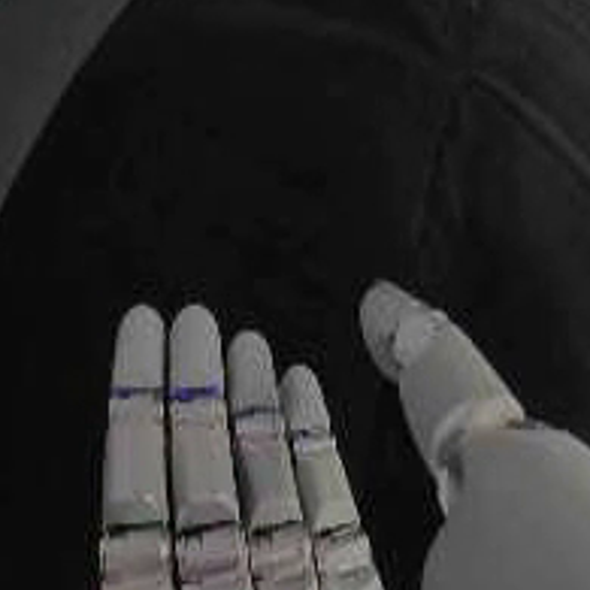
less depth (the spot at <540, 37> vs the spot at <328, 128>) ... the spot at <328, 128>
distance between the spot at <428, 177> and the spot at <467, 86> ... 27.0 centimeters
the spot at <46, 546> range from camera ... 40.1 centimeters
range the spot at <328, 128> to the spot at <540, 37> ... 79.0 centimeters
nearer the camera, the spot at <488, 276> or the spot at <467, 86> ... the spot at <488, 276>
